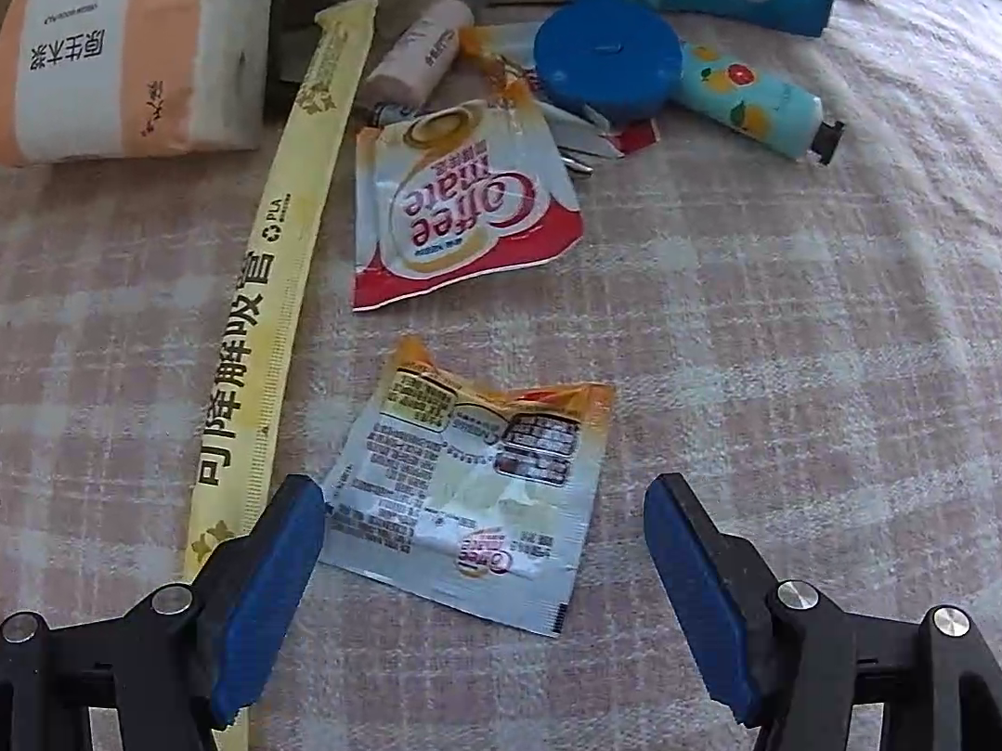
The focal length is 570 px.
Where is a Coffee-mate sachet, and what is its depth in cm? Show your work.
Location: (456, 207)
Edges: (356, 216), (563, 160)
Apparent span = √((563 − 356)² + (216 − 160)²) = 214 px
Actual span ≈ 5.9 cm
Depth = focal length × actual span / apparent span = 570 × 5.9 / 214 = 15.7 cm
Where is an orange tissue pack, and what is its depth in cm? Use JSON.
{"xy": [132, 36], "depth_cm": 12.8}
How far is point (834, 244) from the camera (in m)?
0.157
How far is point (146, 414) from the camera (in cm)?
13.8
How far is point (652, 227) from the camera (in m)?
0.159
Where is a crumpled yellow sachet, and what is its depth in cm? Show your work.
Location: (471, 498)
Edges: (342, 452), (592, 515)
Apparent span = √((592 − 342)² + (515 − 452)²) = 258 px
Actual span ≈ 5.9 cm
Depth = focal length × actual span / apparent span = 570 × 5.9 / 258 = 13.0 cm
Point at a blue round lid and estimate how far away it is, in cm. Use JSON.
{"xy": [606, 58], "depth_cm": 16.5}
